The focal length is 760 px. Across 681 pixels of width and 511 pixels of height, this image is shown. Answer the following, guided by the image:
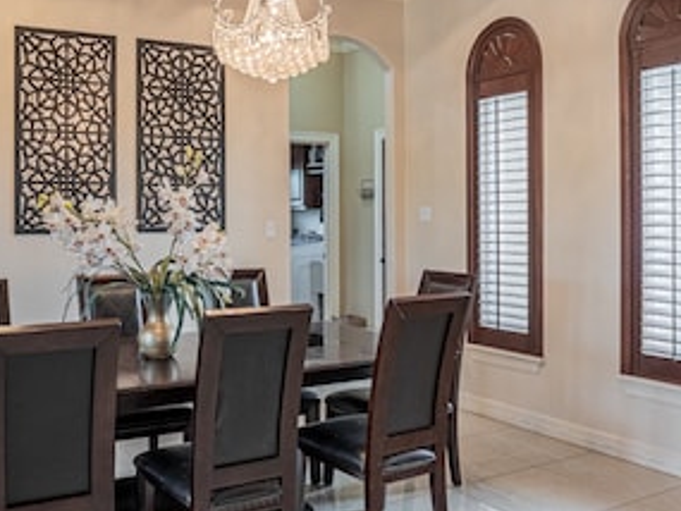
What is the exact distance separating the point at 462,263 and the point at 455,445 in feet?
5.73

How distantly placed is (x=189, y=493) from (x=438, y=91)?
378 cm

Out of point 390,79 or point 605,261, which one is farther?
point 390,79

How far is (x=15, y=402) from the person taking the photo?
215 centimetres

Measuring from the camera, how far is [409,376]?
9.82 feet

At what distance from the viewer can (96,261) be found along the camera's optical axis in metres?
3.03

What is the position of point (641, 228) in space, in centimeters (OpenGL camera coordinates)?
(162, 16, -423)

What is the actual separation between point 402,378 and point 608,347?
1.94 meters

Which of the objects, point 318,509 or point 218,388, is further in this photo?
point 318,509

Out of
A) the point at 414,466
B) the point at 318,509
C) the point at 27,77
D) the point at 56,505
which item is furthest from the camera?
the point at 27,77

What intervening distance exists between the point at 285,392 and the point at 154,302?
2.75 feet

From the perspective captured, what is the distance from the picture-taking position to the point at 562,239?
15.4 feet

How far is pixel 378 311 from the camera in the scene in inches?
313

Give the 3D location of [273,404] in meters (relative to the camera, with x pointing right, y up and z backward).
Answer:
(-0.24, -0.51, -2.64)

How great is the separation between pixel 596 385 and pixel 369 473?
2096 mm

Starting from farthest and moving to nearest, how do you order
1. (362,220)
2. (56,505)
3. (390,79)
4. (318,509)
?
1. (362,220)
2. (390,79)
3. (318,509)
4. (56,505)

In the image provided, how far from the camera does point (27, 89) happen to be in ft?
14.5

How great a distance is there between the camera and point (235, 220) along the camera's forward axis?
203 inches

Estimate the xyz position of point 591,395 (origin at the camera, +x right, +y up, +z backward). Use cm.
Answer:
(144, -80, -456)

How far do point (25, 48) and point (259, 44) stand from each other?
1715mm

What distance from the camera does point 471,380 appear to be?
17.8 feet

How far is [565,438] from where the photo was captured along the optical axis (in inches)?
185

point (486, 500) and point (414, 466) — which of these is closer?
point (414, 466)
